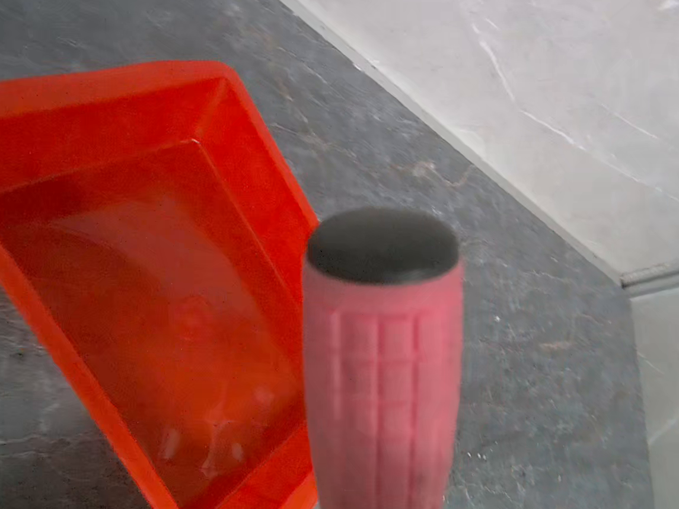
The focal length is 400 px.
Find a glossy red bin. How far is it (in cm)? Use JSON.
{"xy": [117, 187], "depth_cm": 21.5}
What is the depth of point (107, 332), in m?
0.200
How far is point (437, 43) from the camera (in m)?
0.381
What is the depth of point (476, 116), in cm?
44.9
